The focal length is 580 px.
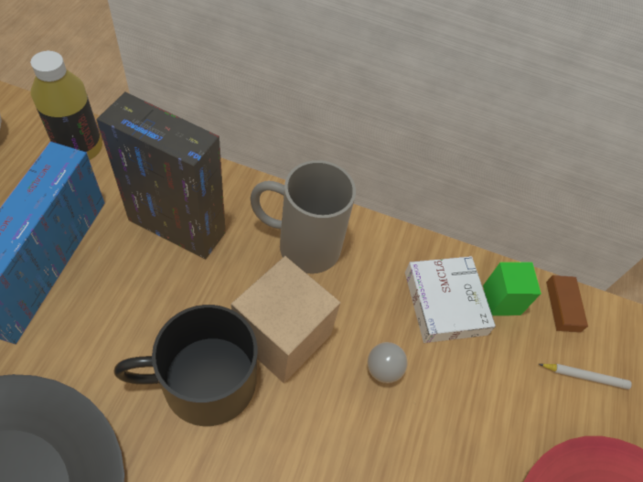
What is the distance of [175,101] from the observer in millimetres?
1195

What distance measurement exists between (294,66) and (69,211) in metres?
0.545

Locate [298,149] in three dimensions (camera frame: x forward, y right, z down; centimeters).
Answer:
(118.3, -4.7, -18.8)

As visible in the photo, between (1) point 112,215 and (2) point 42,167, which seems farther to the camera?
(1) point 112,215

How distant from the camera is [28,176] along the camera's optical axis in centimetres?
56.1

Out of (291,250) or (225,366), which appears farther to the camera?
(291,250)

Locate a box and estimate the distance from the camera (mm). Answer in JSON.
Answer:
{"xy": [31, 241], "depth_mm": 535}

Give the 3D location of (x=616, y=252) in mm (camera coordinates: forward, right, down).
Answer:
(1108, 576, 23)

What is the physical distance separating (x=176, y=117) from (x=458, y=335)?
0.357 metres

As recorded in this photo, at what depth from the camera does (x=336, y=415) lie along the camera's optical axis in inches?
21.97

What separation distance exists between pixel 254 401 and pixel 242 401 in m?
0.033

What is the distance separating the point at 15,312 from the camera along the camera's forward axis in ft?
1.783

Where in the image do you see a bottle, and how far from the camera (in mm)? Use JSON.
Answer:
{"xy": [64, 105], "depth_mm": 610}

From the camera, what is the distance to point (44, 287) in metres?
0.582

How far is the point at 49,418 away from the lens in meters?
0.521

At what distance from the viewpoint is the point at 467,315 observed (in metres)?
0.603

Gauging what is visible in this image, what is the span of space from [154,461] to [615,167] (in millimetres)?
833

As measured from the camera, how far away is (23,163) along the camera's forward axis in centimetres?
67.6
